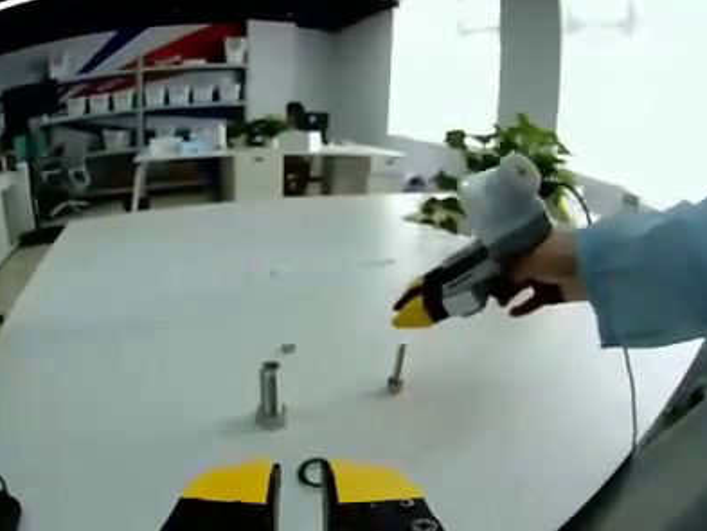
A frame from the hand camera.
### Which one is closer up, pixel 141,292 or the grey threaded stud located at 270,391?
The grey threaded stud located at 270,391

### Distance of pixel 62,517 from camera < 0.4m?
Yes

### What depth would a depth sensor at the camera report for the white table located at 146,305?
0.529m

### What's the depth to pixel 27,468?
0.215m

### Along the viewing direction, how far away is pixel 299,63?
5.226m

